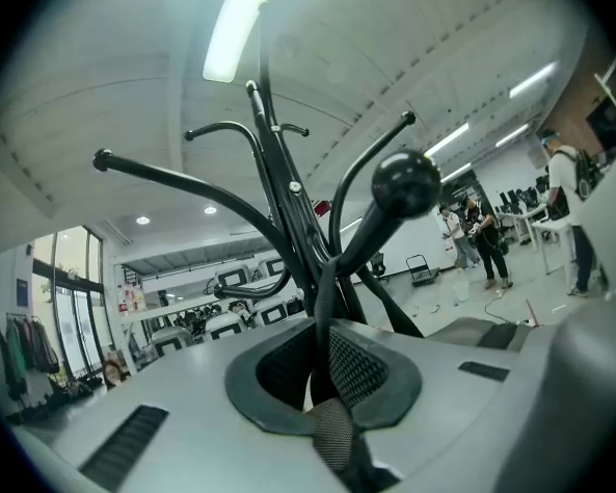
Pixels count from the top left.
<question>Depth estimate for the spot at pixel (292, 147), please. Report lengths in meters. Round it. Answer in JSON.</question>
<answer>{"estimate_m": 1.75}</answer>
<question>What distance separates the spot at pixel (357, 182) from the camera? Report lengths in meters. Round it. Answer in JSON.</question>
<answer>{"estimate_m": 3.19}</answer>
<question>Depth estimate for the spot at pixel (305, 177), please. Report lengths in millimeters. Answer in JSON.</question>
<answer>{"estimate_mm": 2482}</answer>
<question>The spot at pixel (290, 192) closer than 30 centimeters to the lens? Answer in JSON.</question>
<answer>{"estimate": true}</answer>
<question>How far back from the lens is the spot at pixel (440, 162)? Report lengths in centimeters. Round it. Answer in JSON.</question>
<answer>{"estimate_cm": 325}</answer>
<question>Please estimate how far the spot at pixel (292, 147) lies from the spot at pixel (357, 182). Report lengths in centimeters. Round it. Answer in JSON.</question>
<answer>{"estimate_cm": 194}</answer>
